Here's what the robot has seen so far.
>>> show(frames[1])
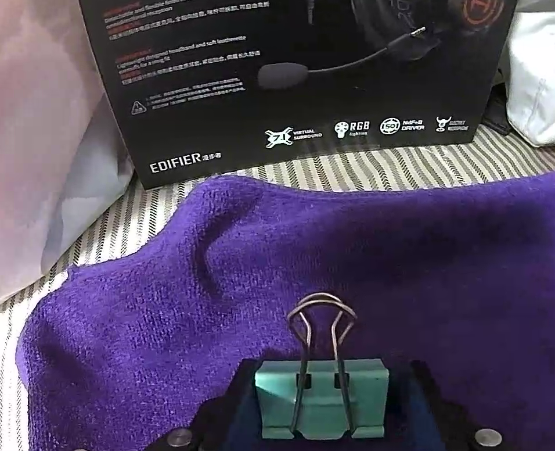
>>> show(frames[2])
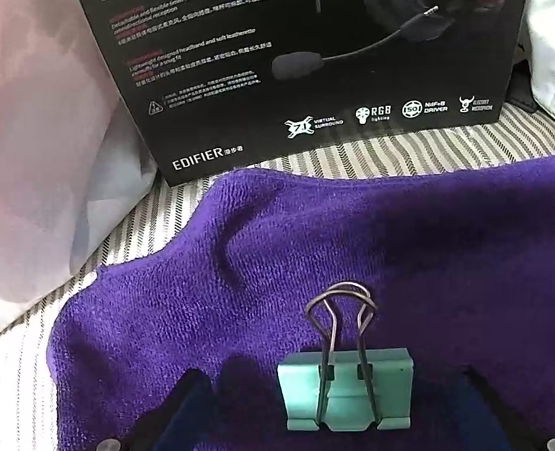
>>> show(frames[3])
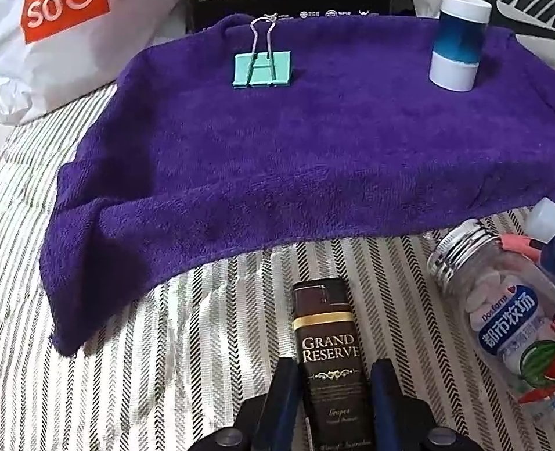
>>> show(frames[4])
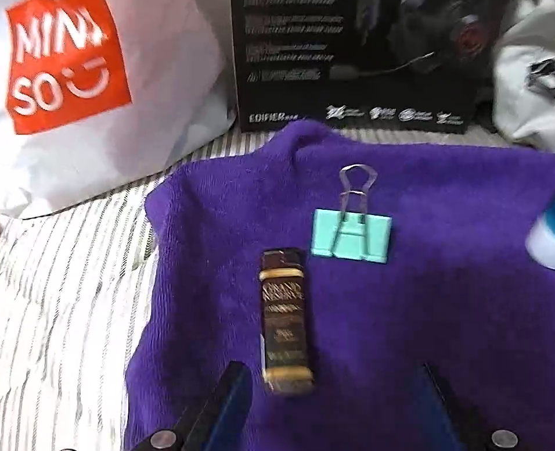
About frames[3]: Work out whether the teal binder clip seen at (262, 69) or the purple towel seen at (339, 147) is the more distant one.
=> The teal binder clip.
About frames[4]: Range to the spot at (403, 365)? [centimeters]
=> 15.3cm.
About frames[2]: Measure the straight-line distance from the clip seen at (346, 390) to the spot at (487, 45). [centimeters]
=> 17.8cm.
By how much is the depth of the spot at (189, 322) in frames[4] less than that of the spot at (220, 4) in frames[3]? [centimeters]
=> 15.3cm.
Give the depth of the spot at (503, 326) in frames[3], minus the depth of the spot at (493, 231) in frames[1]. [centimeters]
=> -3.3cm.
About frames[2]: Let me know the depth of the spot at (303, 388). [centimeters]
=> 9.7cm.
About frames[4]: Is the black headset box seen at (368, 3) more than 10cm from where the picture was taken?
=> Yes.
